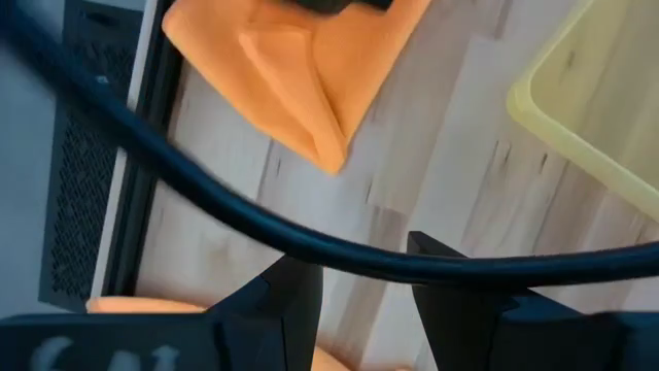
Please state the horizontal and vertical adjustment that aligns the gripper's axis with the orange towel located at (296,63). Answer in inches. It's 1.5in left and 2.3in up in the gripper's frame.
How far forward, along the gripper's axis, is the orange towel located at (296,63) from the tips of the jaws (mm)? I'd say 175mm.
